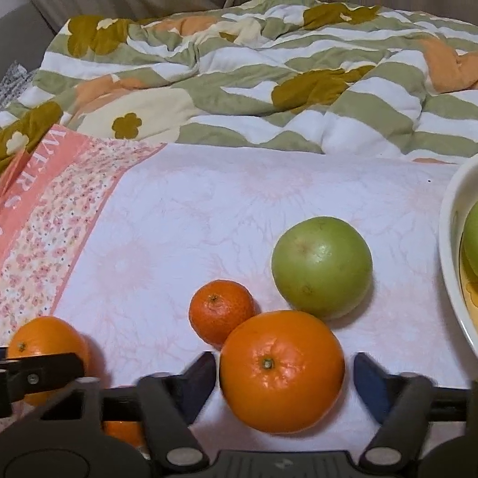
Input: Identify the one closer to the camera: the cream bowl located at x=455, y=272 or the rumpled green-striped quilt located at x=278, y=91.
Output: I'd say the cream bowl.
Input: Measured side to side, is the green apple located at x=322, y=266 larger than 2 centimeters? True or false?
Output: True.
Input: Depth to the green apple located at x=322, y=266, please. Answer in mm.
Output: Around 158 millimeters.
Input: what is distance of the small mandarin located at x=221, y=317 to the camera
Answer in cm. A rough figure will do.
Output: It's roughly 17 centimeters from the lens.
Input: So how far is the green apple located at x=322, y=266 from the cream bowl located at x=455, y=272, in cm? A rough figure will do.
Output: About 7 centimeters apart.
